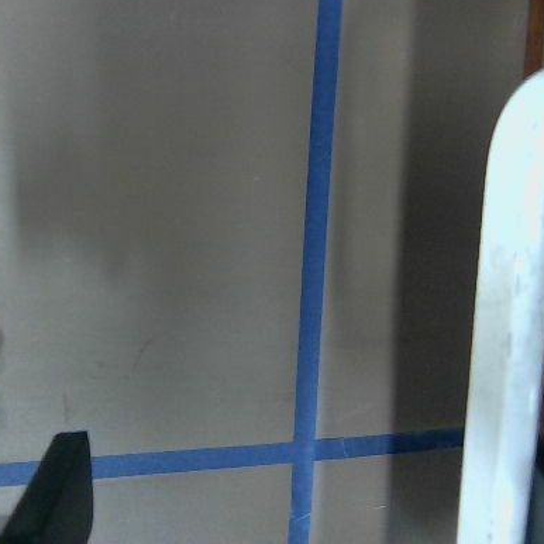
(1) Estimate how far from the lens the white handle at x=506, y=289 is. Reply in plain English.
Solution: 0.146 m.
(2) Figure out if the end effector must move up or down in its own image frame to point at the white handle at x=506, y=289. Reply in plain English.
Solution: Should be up.
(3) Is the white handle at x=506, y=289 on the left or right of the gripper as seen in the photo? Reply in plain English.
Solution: It's right for the white handle at x=506, y=289.
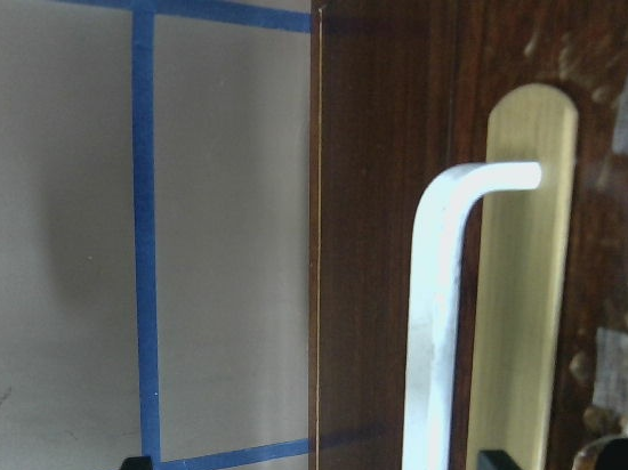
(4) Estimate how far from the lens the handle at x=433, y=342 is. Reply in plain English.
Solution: 0.145 m.
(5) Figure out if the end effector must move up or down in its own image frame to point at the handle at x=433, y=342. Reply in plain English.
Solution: Should be up.
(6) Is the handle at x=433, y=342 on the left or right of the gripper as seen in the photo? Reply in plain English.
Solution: It's right for the handle at x=433, y=342.
